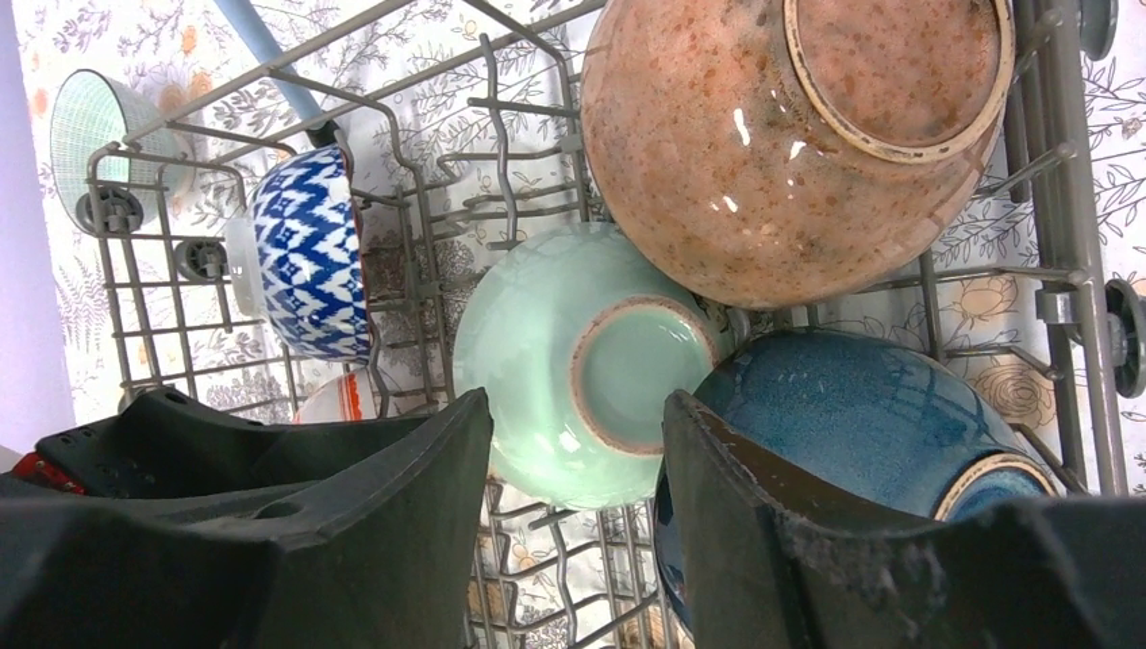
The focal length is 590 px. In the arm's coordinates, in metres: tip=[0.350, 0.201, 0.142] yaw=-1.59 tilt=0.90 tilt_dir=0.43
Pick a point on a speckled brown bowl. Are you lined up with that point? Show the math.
Speckled brown bowl: at (789, 118)
Where the gripper would land, going straight down: (647, 375)
Offset right in the image ≈ 0.048 m
Offset up in the image ≈ 0.069 m
Image right, in the arm's axes = (cos(yaw), sin(yaw)) = (cos(-1.59), sin(-1.59)) = (-0.019, -1.000)
Image up, in the arm's axes = (-sin(yaw), cos(yaw)) = (1.000, -0.019)
Move = offset right × image right + offset up × image up = 0.048 × (-0.019, -1.000) + 0.069 × (1.000, -0.019) = (0.068, -0.049) m
Goal = tip + move = (0.350, 0.201) + (0.068, -0.049) = (0.418, 0.152) m
Length of the move = √(0.068² + (-0.049)²) = 0.084 m
Lined up (within 0.02 m)? 0.084 ≥ 0.02, so no
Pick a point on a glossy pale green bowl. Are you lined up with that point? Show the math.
Glossy pale green bowl: at (587, 337)
Where the gripper would land, going straight down: (647, 375)
Offset right in the image ≈ -0.015 m
Offset up in the image ≈ 0.014 m
Image right, in the arm's axes = (cos(yaw), sin(yaw)) = (cos(-1.59), sin(-1.59)) = (-0.019, -1.000)
Image up, in the arm's axes = (-sin(yaw), cos(yaw)) = (1.000, -0.019)
Move = offset right × image right + offset up × image up = -0.015 × (-0.019, -1.000) + 0.014 × (1.000, -0.019) = (0.014, 0.015) m
Goal = tip + move = (0.350, 0.201) + (0.014, 0.015) = (0.364, 0.216) m
Length of the move = √(0.014² + 0.015²) = 0.021 m
Lined up (within 0.02 m)? 0.021 ≥ 0.02, so no
